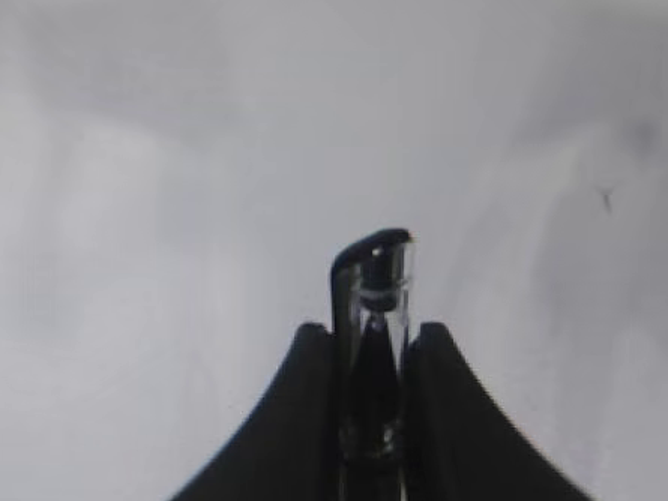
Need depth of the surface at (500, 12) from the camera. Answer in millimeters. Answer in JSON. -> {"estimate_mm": 170}
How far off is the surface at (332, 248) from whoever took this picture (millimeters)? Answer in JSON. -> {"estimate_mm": 186}
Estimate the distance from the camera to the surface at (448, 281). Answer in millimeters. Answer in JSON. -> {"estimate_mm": 185}
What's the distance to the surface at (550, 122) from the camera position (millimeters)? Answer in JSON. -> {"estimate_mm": 174}
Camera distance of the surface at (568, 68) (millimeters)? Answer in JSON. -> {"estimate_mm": 171}
